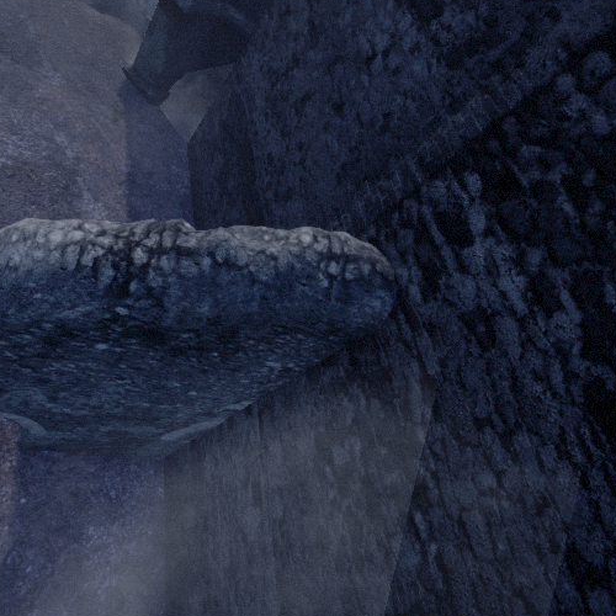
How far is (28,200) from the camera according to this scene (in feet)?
21.5

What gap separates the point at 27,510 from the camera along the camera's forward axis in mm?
4643

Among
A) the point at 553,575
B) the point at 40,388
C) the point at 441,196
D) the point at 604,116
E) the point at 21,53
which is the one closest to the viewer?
the point at 553,575

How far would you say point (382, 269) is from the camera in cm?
317

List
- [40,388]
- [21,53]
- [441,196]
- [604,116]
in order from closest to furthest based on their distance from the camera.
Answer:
[604,116] < [441,196] < [40,388] < [21,53]

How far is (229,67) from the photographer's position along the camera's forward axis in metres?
10.0

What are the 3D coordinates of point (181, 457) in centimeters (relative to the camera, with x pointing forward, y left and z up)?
(549, 178, -212)

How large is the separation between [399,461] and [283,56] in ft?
22.2

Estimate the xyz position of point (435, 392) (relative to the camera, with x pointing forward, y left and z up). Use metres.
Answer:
(2.73, -0.88, -0.59)

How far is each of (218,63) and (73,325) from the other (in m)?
9.47

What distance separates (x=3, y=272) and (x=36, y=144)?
19.6 feet

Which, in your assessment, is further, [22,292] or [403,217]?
[403,217]

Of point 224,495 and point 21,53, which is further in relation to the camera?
point 21,53

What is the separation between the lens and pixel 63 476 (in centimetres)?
503

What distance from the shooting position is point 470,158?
290cm

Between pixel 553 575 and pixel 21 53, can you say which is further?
pixel 21 53

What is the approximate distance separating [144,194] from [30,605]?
6923mm

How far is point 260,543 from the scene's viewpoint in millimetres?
3830

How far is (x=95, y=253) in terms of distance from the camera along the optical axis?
2638 millimetres

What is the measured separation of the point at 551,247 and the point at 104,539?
19.3ft

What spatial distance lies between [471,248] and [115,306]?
2.46 m

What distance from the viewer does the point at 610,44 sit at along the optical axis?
2333 mm

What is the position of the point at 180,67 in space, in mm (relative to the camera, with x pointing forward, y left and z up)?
(9525, 3040, 5723)
